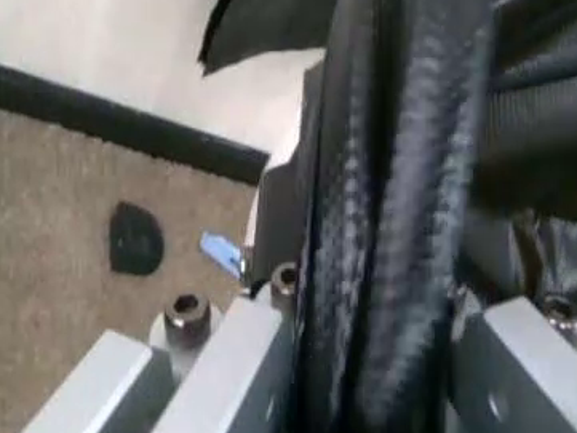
How far from the camera would you say the spot at pixel <531, 377> is? Round it.
About 7 centimetres
what depth is the spot at pixel <494, 424> at
Round it.
About 8 centimetres
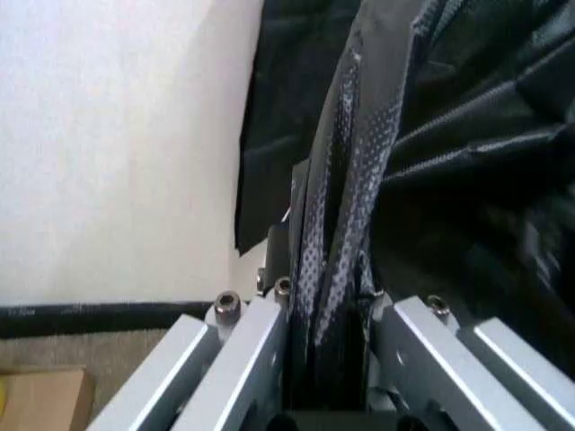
How far from the camera would you say the spot at pixel <132, 118> is? Round it.
About 32 centimetres
what depth is the spot at pixel <243, 215> at
Round it.
About 35 centimetres
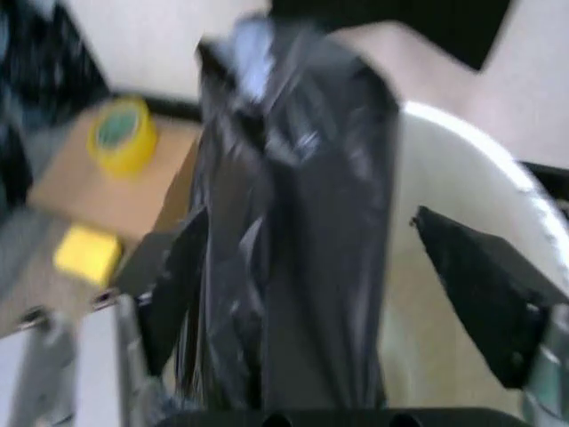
How far from the camera would you say the spot at pixel <407, 389> is? Round it.
About 38 centimetres
what depth is the spot at pixel <334, 25> at
Round it.
About 40 centimetres
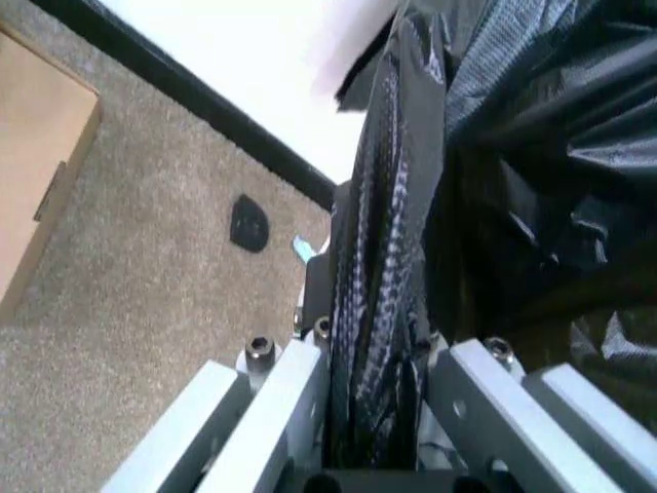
How far from the camera would you say the spot at pixel <258, 282> is? Round it.
About 48 centimetres
what depth is the spot at pixel <170, 122> at
Round it.
About 45 centimetres
